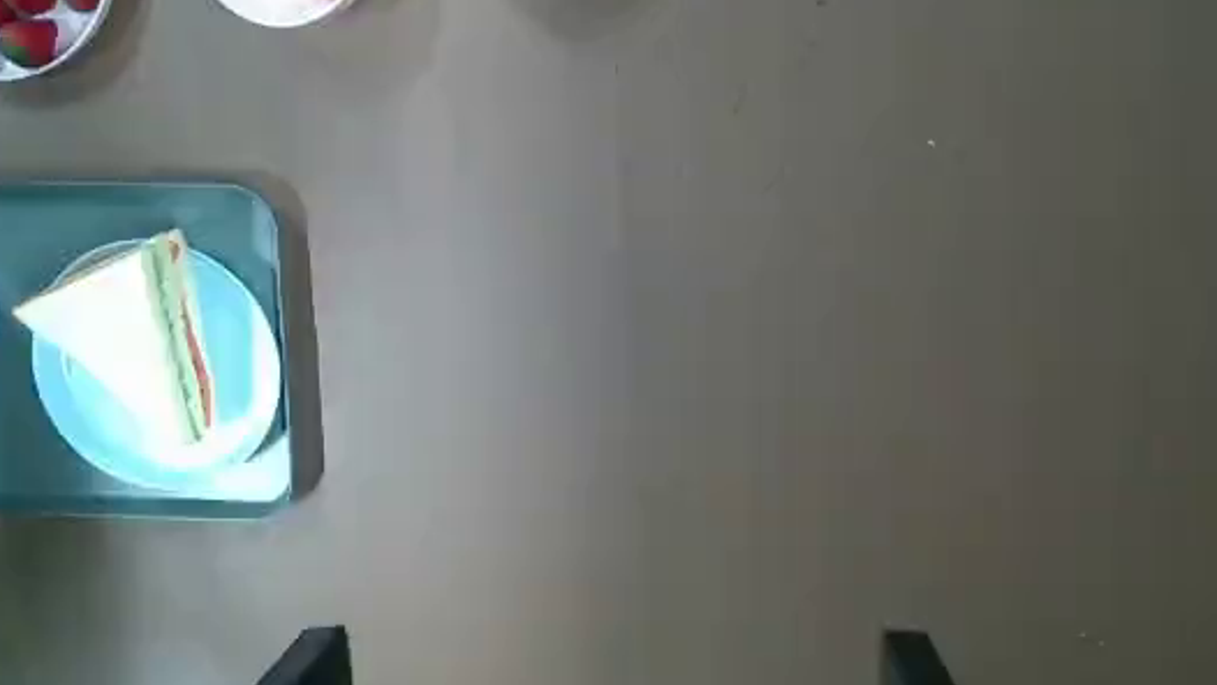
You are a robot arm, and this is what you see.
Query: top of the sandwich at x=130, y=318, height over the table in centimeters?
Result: 7.4 cm
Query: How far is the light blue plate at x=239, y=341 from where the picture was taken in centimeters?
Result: 63.8 cm
